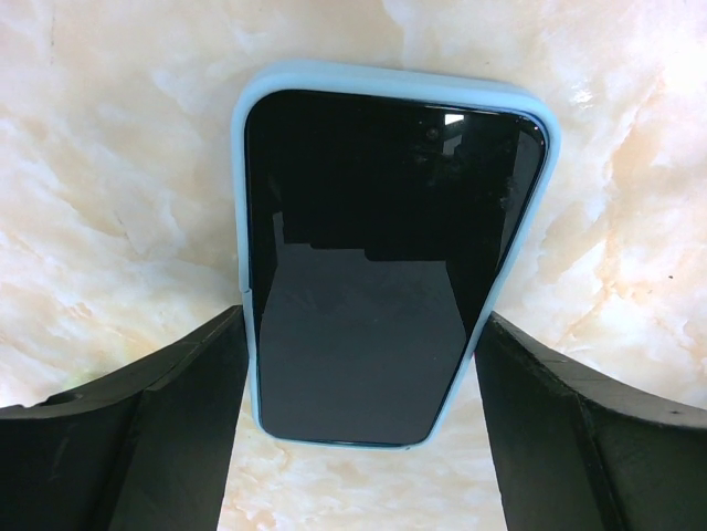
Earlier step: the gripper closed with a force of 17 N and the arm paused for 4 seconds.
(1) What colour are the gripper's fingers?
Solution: They are dark grey or black.
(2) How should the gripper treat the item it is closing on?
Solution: Grip it gently by its sides and avoid pressing hard on the glass.
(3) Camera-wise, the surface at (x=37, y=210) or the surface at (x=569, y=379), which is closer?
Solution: the surface at (x=569, y=379)
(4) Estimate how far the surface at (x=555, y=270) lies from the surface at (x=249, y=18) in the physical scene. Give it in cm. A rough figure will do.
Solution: approx. 11 cm
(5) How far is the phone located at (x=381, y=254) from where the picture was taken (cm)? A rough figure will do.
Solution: approx. 12 cm
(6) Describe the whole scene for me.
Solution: A phone in a protective case lies face up on a glossy, marbled surface. Two dark gripper fingers reach in from the lower corners, one on each side of it. The screen shows no lit display, only some reflections.
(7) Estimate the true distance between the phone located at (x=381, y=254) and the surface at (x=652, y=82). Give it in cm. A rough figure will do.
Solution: approx. 8 cm
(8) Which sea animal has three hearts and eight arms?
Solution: An octopus has three hearts and eight arms.
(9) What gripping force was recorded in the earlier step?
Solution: The recorded gripping force was 17 N.
